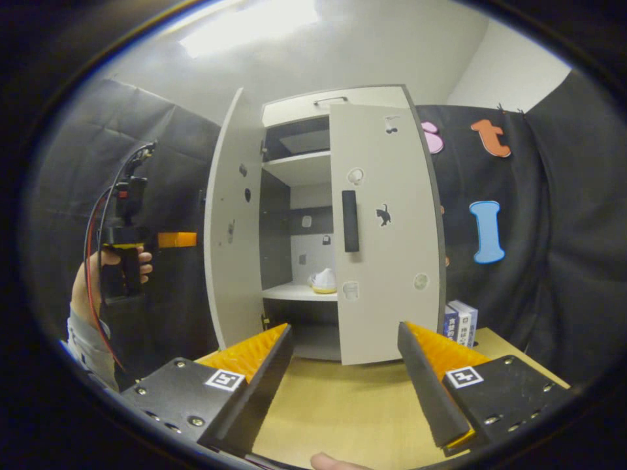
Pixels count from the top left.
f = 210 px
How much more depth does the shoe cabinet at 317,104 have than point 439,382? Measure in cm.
About 52.6 cm.
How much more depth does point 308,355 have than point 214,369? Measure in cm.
About 43.4 cm.
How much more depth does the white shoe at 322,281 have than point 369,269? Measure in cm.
About 10.6 cm.
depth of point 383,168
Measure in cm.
Close to 46.7 cm.
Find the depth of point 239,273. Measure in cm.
Its depth is about 48.2 cm.
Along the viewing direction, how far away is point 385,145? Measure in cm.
About 47.3 cm from the camera.
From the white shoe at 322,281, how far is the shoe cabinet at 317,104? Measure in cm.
About 64.5 cm, straight-line.
